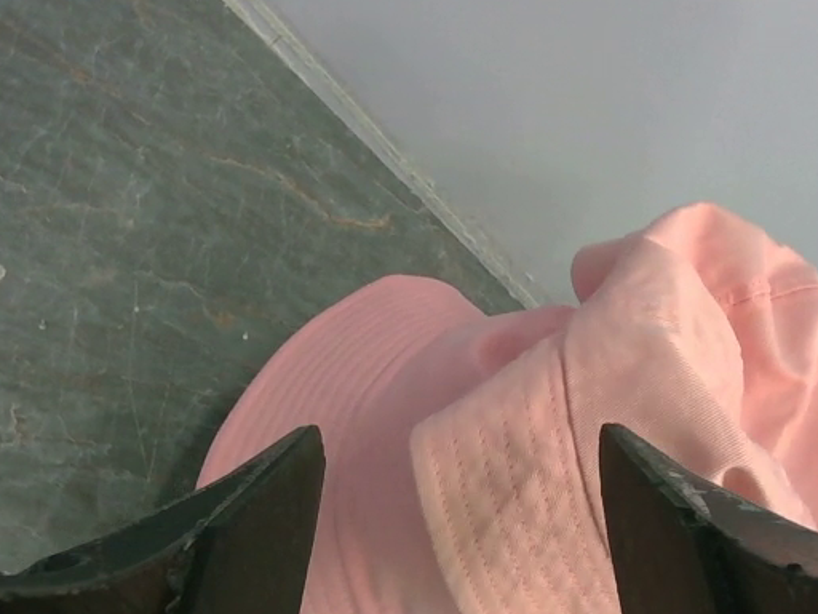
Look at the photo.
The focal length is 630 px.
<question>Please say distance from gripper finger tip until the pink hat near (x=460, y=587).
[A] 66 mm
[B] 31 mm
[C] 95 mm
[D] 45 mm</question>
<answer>[A] 66 mm</answer>
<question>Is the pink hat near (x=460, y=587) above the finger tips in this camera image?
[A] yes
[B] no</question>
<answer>[B] no</answer>
